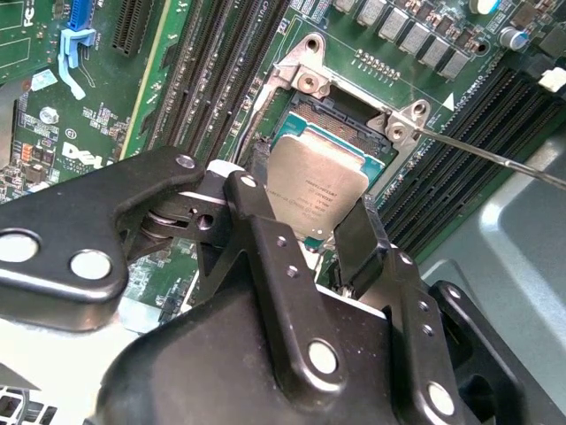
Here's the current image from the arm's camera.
If you measured straight from pixel (404, 261) to the cpu seen at (314, 181) with a ruler, what would you get?
Answer: approximately 4.8cm
please estimate depth for the cpu seen at (314, 181)
Answer: approximately 14.5cm
What distance is pixel (276, 322) from the camera at?
Answer: approximately 6.5cm
